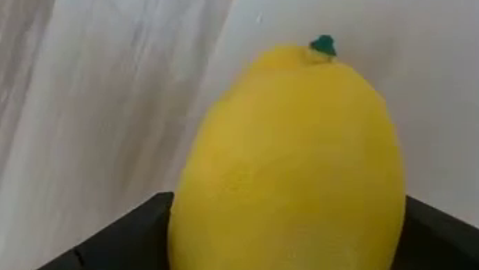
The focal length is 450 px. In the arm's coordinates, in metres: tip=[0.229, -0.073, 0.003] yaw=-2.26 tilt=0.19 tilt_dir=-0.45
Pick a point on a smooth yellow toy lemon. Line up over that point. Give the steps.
Smooth yellow toy lemon: pixel (288, 220)
Going straight down, the gripper lands at: (276, 212)
Gap right in the image: about 0.001 m
Gap up in the image: about 0.008 m
Image right, in the arm's axes = (cos(yaw), sin(yaw)) = (cos(-2.26), sin(-2.26)) = (-0.636, -0.772)
Image up, in the arm's axes = (-sin(yaw), cos(yaw)) = (0.772, -0.636)
Move = gap right * image right + gap up * image up = 0.001 * (-0.636, -0.772) + 0.008 * (0.772, -0.636) = (0.006, -0.006) m
New position = tip + move = (0.229, -0.073) + (0.006, -0.006) = (0.235, -0.079) m
Length of the move = sqrt(0.006^2 + (-0.006)^2) = 0.008 m
Lined up already (within 0.02 m)? 0.008 < 0.02, so yes
